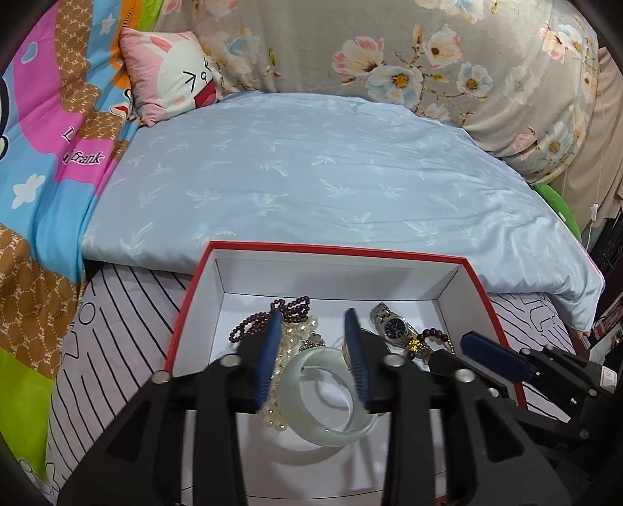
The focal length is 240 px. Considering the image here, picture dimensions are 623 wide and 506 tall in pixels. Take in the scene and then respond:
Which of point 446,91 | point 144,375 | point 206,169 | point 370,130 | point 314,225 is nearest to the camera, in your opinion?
point 144,375

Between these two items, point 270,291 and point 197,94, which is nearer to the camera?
point 270,291

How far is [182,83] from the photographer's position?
49.8 cm

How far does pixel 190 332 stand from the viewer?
13.5 centimetres

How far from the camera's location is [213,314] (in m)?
0.183

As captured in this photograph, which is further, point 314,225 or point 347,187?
point 347,187

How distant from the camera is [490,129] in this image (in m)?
0.703

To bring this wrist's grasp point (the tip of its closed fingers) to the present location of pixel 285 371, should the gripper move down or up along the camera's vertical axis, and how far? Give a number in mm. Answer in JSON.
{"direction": "down", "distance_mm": 36}

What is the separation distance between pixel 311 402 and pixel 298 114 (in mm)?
659

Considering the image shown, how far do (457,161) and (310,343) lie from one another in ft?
2.093

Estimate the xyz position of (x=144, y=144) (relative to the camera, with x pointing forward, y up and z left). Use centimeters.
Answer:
(37.4, 22.6, 35.0)

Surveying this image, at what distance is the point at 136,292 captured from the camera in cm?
19.4

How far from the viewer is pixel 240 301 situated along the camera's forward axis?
21.0cm

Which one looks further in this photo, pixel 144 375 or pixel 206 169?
pixel 206 169

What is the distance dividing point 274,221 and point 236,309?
3.81 inches

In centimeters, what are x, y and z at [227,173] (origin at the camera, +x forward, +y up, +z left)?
(30.0, 10.8, 11.4)

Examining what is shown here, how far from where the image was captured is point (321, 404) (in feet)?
0.500

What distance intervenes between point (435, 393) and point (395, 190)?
30.9cm

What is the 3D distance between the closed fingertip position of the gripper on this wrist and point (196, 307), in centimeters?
7.9

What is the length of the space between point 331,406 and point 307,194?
23.0cm

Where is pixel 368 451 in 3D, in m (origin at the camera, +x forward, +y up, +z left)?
(0.126, -0.144, -0.041)

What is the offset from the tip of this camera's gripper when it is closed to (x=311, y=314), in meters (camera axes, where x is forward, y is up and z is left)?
(0.078, -0.020, 0.000)

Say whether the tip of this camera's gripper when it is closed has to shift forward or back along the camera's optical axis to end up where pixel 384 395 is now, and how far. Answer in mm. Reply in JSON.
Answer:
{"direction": "back", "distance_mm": 66}

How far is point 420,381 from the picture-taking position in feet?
0.210

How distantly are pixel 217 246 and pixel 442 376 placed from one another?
169 millimetres

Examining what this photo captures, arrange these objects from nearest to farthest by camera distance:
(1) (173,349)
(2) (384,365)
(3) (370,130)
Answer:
(2) (384,365) → (1) (173,349) → (3) (370,130)

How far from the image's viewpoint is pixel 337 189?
30.5 centimetres
